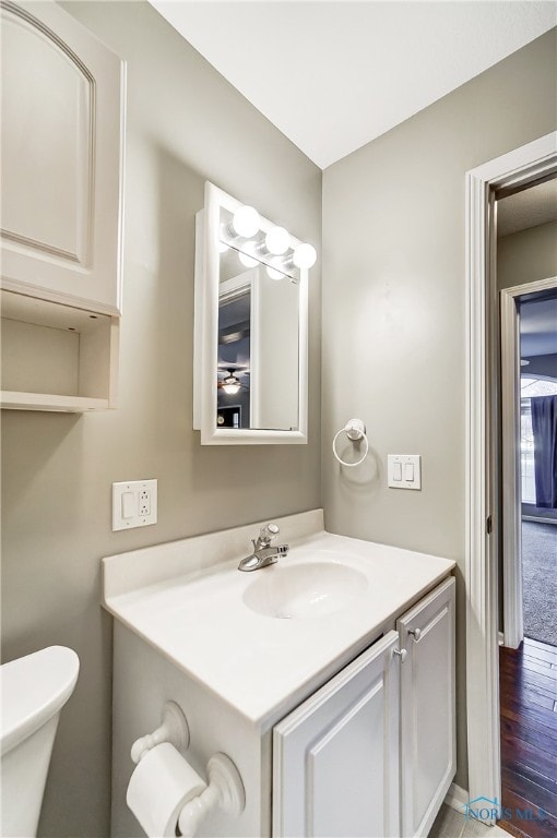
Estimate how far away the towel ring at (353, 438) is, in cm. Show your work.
Edge pixels: (351, 419), (351, 468)
Real size ≈ 20.1 cm
Apparent size = 468 − 419 = 49 px
Focal length ≈ 370 px
Distance from the camera = focal length × real size / apparent size = 370 × 20.1 / 49 = 151.8 cm
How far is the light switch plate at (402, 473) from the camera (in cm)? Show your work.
Edge pixels: (404, 454), (404, 489)
Real size ≈ 13.3 cm
Apparent size = 489 − 454 = 35 px
Distance from the camera = focal length × real size / apparent size = 370 × 13.3 / 35 = 140.6 cm
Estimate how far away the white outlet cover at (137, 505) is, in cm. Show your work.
Edge pixels: (134, 480), (134, 528)
Real size ≈ 13.0 cm
Apparent size = 528 − 480 = 48 px
Distance from the camera = focal length × real size / apparent size = 370 × 13.0 / 48 = 100.2 cm
